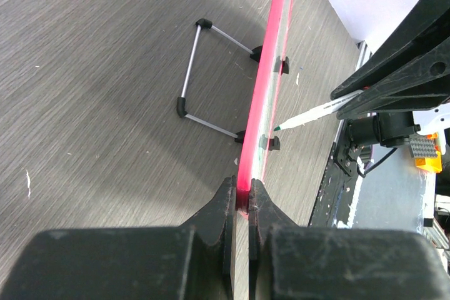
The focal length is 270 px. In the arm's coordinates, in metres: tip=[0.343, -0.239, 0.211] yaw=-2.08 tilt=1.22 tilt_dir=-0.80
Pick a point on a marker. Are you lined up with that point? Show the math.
Marker: at (330, 106)
Spot straight below the gripper: (133, 201)
Error right in the picture ≈ 0.091 m
Error up in the picture ≈ 0.070 m
Picture right, in the arm's axes = (cos(yaw), sin(yaw)) = (cos(-2.08), sin(-2.08)) = (-0.487, -0.873)
Picture up, in the arm's axes = (-sin(yaw), cos(yaw)) = (0.873, -0.487)
Move = error right · picture right + error up · picture up = 0.091 · (-0.487, -0.873) + 0.070 · (0.873, -0.487) = (0.017, -0.114) m
New position = tip + move = (0.343, -0.239) + (0.017, -0.114) = (0.360, -0.353) m
Length of the move = √(0.017² + (-0.114)²) = 0.115 m
Lined up (within 0.02 m)? 0.115 ≥ 0.02, so no
